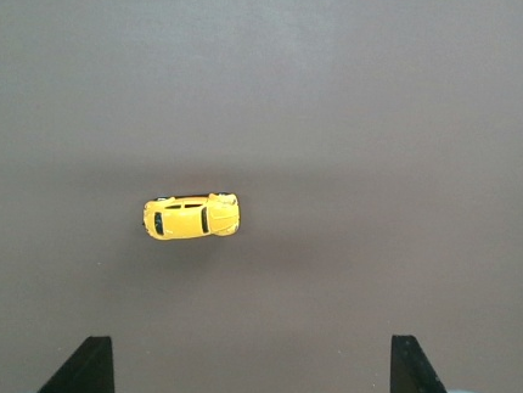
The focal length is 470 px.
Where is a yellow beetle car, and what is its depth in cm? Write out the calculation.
Location: (197, 215)
Opposite edges: (143, 219), (238, 213)
Apparent span = √((238 − 143)² + (219 − 213)²) = 95 px
Real span ≈ 10.4 cm
Distance from the camera = focal length × real span / apparent span = 470 × 10.4 / 95 = 51.5 cm
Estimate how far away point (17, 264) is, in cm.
53.7
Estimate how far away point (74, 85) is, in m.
0.512
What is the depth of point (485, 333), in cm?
61.4
